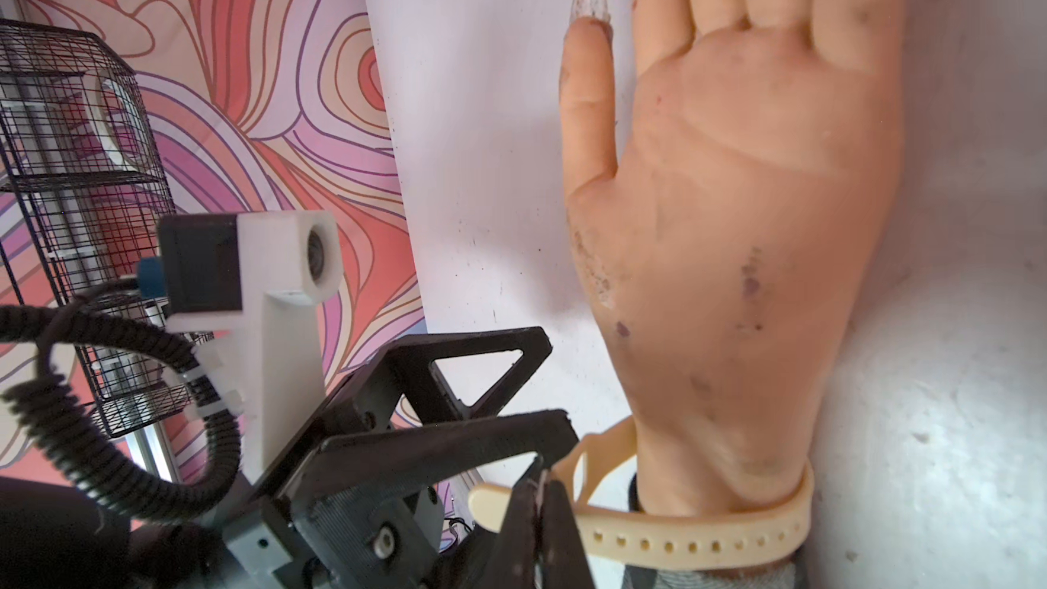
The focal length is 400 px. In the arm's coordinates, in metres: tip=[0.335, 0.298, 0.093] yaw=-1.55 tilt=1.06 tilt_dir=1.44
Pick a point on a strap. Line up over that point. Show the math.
Strap: at (736, 540)
Going straight down, the gripper lands at: (674, 444)
Gap right in the image ≈ 0.023 m
Gap up in the image ≈ -0.009 m
Image right, in the arm's axes = (cos(yaw), sin(yaw)) = (cos(-1.55), sin(-1.55)) = (0.021, -1.000)
Image up, in the arm's axes = (-sin(yaw), cos(yaw)) = (1.000, 0.021)
Move = gap right × image right + gap up × image up = 0.023 × (0.021, -1.000) + (-0.009) × (1.000, 0.021) = (-0.009, -0.023) m
Target = tip + move = (0.335, 0.298) + (-0.009, -0.023) = (0.326, 0.275) m
Length of the move = √((-0.009)² + (-0.023)²) = 0.025 m
Lined up before moving (within 0.02 m)? 0.025 ≥ 0.02, so no
